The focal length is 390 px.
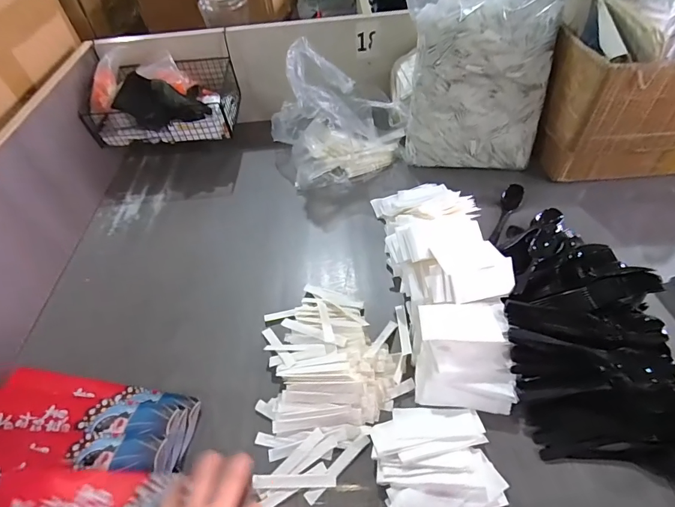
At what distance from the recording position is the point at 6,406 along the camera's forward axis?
491mm

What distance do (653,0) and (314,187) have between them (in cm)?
56.7

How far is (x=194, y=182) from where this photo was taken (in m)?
0.78

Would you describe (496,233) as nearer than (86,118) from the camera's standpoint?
Yes

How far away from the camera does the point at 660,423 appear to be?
429 millimetres

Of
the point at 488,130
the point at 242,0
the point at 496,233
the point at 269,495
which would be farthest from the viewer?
the point at 242,0

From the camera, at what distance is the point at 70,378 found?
1.733 feet

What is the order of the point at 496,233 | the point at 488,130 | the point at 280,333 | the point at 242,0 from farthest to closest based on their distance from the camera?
the point at 242,0
the point at 488,130
the point at 496,233
the point at 280,333

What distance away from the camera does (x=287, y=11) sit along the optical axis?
101.5 cm

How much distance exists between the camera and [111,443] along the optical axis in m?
0.43

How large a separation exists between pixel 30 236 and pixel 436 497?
2.158ft

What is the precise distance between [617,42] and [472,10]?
0.21m

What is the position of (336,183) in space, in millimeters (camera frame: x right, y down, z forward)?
(-2, -133, 747)

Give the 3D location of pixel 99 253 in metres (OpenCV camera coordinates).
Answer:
(-0.412, 0.001, 0.680)

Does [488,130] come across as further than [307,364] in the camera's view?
Yes

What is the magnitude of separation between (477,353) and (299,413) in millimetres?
220

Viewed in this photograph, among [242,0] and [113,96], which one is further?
[242,0]

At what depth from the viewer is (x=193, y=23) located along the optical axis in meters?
0.98

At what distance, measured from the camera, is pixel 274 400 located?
1.566ft

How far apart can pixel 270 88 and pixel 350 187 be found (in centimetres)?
31.6

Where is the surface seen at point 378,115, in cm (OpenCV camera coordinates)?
(8.5, -28.6, 81.0)

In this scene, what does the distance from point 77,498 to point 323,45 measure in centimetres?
82.2

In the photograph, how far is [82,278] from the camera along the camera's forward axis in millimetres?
649
